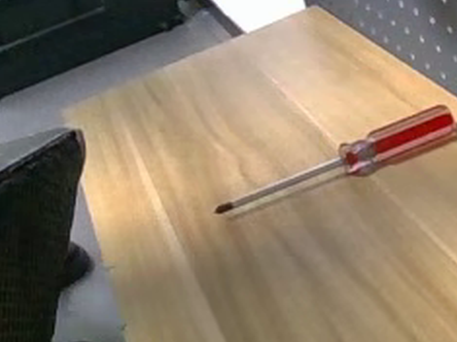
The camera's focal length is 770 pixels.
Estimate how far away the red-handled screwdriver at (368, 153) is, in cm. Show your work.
True span ≈ 17.7 cm
Opposite edges: (223, 213), (451, 119)
Apparent span = √((451 − 223)² + (213 − 119)²) = 247 px
Distance from the camera = focal length × true span ÷ apparent span = 770 × 17.7 ÷ 247 = 55.2 cm
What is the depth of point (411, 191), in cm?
50.7
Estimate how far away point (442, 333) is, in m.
0.40
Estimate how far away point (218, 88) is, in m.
0.72
